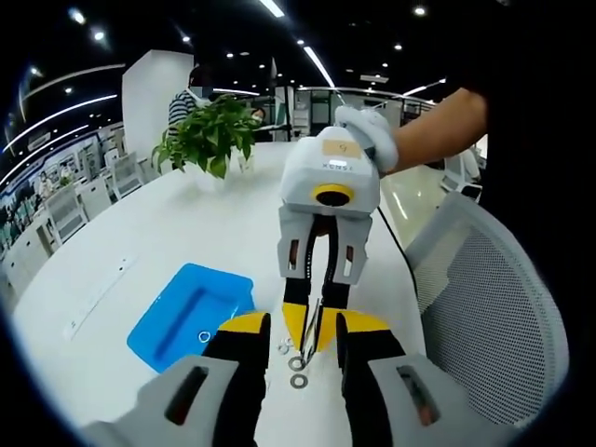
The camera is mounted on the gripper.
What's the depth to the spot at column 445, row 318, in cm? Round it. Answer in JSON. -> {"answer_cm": 21}
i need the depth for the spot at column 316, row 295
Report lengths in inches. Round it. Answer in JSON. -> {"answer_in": 11}
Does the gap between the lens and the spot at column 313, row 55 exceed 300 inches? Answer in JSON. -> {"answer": false}
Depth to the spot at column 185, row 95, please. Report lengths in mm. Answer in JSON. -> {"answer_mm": 1088}
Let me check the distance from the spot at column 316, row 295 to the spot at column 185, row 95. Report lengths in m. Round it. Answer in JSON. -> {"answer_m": 1.66}
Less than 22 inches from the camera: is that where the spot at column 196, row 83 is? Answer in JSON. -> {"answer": false}
